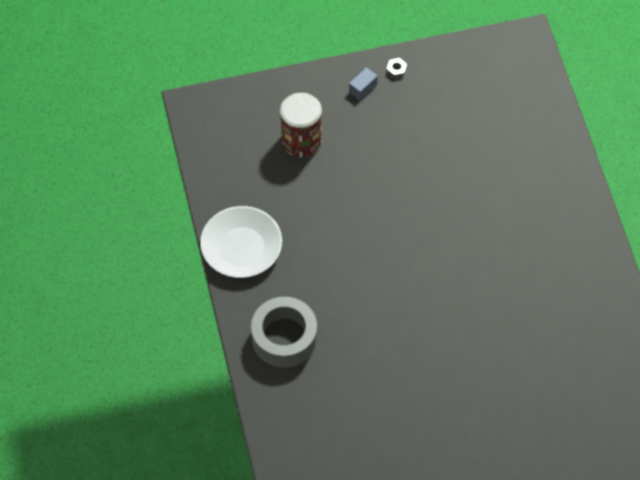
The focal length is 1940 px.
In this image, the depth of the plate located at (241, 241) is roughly 3.49 metres.
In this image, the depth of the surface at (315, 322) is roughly 3.36 metres.
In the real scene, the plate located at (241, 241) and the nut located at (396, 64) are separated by 0.48 metres, point to point.
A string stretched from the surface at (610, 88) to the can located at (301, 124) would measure 1.34 metres.
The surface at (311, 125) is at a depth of 3.49 metres.
